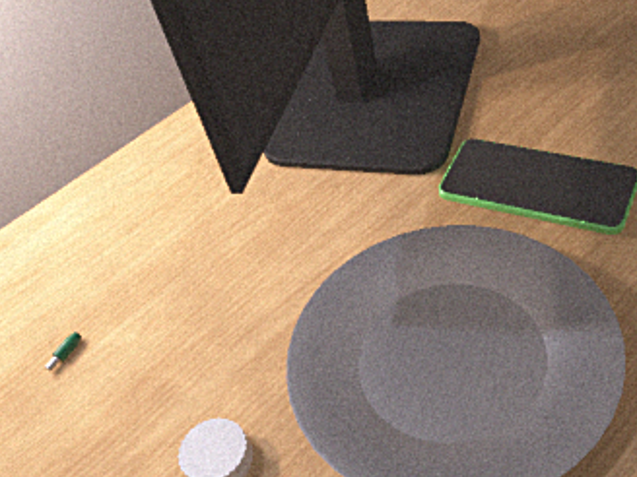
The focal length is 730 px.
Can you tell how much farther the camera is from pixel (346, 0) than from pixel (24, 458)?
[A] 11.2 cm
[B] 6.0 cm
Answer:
A
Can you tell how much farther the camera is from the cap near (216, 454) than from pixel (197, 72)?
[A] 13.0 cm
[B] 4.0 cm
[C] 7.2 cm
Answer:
C
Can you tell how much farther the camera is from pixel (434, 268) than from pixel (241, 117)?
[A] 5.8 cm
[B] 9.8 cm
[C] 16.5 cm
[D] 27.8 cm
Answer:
B
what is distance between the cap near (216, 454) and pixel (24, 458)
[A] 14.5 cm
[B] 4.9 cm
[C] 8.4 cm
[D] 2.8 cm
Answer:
A
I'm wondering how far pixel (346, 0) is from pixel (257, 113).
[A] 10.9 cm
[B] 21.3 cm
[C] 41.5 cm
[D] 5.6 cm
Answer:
B
